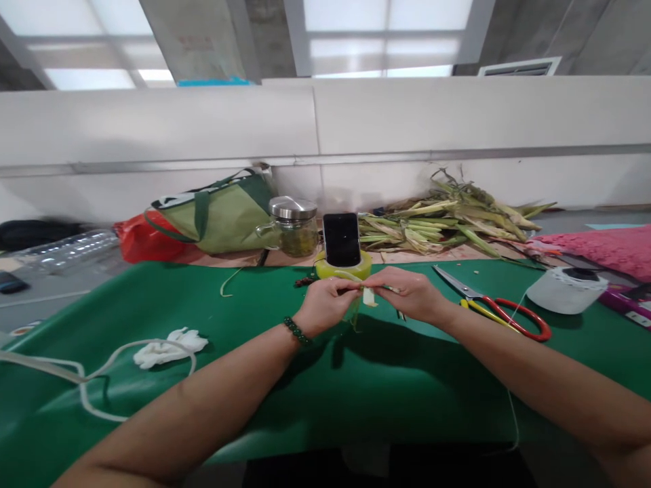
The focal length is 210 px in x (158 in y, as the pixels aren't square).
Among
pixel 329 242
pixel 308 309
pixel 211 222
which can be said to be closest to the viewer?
pixel 308 309

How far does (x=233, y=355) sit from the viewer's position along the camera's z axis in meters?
0.233

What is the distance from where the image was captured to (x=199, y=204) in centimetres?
42.9

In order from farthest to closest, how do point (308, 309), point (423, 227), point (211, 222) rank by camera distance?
point (423, 227) > point (211, 222) > point (308, 309)

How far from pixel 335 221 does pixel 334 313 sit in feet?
0.838

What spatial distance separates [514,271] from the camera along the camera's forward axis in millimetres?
457

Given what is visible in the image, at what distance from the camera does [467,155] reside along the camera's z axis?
0.639 meters

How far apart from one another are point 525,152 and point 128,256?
46.84 inches

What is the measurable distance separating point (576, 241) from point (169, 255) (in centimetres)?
106.1

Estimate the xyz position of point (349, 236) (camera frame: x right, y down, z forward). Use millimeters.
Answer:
(52, -22, 445)

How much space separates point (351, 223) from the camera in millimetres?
445

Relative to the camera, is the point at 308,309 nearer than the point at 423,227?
Yes

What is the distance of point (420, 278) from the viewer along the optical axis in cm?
26.2

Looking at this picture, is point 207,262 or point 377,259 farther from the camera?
point 207,262

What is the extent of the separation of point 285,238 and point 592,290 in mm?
557

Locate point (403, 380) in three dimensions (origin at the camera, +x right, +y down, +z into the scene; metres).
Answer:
(0.099, 0.229, 0.258)

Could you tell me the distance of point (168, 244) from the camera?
0.620 m

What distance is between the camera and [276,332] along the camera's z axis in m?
0.252

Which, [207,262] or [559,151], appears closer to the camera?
[207,262]

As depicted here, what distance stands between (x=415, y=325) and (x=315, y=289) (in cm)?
18.6

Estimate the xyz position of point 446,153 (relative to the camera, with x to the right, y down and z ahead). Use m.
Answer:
(0.363, -0.361, 0.622)

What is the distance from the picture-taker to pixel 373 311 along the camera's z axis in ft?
1.151

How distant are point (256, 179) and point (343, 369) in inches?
21.84
